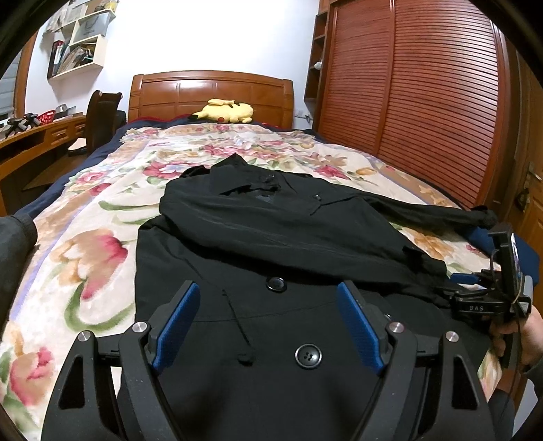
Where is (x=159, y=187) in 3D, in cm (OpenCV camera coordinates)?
(-25.7, -8.0, 44.7)

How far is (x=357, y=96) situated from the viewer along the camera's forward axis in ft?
3.866

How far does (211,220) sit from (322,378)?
24.4 cm

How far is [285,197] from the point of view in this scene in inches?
18.32

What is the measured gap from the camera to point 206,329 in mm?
174

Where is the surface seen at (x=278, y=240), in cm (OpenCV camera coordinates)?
(0.9, 2.6, 28.5)

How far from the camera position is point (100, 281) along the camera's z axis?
0.193 m

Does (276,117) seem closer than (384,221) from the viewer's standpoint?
No

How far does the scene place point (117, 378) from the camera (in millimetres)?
106

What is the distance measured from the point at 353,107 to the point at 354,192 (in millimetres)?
1068

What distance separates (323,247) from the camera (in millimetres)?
318

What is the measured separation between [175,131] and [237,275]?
125.9 centimetres

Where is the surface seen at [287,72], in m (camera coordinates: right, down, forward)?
(0.147, -1.381, 1.666)

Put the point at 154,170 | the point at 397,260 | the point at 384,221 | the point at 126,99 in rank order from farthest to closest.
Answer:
1. the point at 126,99
2. the point at 154,170
3. the point at 384,221
4. the point at 397,260

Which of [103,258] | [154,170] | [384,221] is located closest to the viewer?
[103,258]

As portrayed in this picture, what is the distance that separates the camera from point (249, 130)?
1367mm

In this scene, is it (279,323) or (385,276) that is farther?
(385,276)

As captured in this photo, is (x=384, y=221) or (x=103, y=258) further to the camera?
(x=384, y=221)

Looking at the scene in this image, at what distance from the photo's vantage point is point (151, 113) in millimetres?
1360

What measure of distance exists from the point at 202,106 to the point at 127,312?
1.705 meters

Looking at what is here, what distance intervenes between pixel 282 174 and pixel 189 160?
0.333 meters

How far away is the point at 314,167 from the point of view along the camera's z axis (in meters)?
0.750

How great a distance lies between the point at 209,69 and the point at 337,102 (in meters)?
1.082
